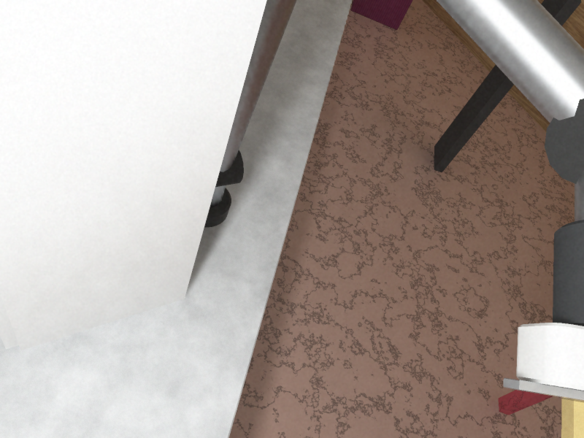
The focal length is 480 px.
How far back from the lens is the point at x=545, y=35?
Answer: ~12.7 inches
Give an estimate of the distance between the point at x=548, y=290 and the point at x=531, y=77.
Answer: ~69.5 inches
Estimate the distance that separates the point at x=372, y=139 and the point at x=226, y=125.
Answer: ~67.9 inches
